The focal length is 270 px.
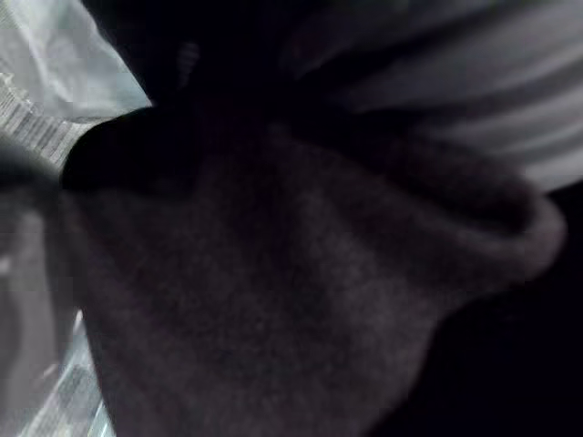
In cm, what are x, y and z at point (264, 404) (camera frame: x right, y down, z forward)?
(-0.6, 3.3, 5.1)

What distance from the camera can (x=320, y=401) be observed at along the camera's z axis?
0.163 feet

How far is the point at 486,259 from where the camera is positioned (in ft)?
0.164

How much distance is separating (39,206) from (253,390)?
0.277 feet

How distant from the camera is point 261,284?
57mm

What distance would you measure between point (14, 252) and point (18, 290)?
0.035 feet

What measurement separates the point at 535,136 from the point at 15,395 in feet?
0.478

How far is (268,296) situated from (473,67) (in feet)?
0.182

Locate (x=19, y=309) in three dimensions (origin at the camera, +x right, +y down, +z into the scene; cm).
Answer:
(-7.8, 2.3, 7.6)

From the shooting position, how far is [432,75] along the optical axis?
4.9 cm

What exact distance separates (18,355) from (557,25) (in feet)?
0.515

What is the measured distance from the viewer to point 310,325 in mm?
54

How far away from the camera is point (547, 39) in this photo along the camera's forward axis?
0.138 feet

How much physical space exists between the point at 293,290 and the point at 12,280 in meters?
0.080

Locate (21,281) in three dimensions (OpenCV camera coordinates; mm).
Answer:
(-78, 15, 77)

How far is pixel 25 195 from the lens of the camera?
81mm

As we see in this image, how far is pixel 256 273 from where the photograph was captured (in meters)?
0.058

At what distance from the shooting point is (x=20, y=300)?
7.7 centimetres
